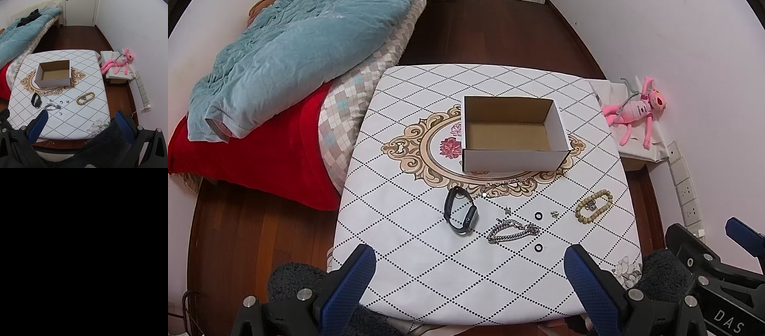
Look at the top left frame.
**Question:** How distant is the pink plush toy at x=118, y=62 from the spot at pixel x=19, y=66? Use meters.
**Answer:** Roughly 0.993 meters

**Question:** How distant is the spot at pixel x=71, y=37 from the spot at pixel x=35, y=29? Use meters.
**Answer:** Roughly 1.009 meters

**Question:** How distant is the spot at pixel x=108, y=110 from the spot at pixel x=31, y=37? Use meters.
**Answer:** Roughly 0.861 meters

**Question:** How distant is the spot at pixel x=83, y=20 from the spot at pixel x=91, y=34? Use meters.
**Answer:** Roughly 0.711 meters

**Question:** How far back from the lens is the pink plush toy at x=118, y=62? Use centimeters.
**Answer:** Roughly 84.7 centimeters

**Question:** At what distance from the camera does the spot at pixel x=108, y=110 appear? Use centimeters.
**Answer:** Roughly 36.4 centimeters

